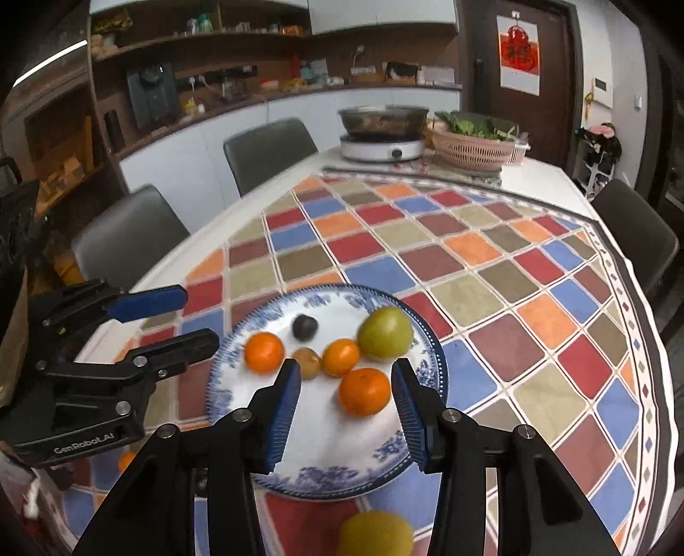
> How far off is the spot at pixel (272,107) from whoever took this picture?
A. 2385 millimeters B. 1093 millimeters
B.
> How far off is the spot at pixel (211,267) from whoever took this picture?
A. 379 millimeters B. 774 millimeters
A.
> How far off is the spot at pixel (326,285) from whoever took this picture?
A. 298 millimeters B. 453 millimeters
A.
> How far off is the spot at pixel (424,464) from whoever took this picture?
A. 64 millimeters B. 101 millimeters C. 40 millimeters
A.
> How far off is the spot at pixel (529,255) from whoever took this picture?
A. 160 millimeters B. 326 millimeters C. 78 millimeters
B.
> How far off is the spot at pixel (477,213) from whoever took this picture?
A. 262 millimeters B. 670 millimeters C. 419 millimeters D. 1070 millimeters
C.
